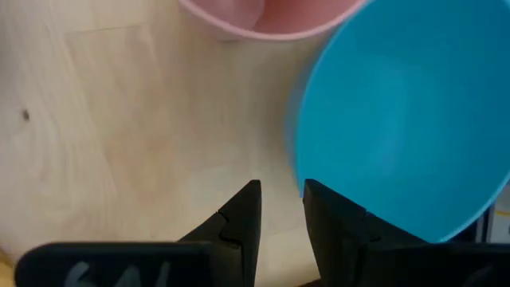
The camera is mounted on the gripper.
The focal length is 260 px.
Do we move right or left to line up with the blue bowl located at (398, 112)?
right
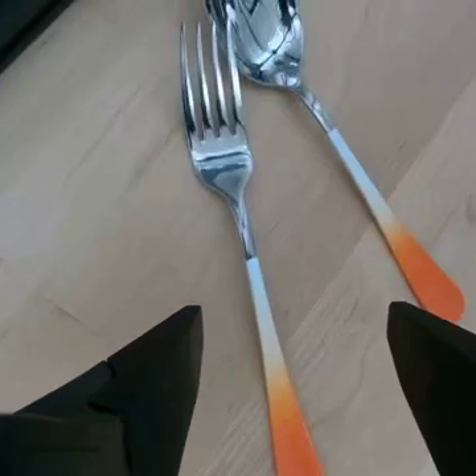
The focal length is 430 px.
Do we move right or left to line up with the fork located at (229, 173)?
left
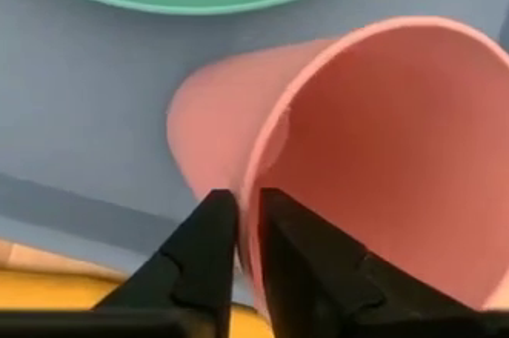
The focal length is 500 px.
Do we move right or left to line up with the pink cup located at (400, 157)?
right
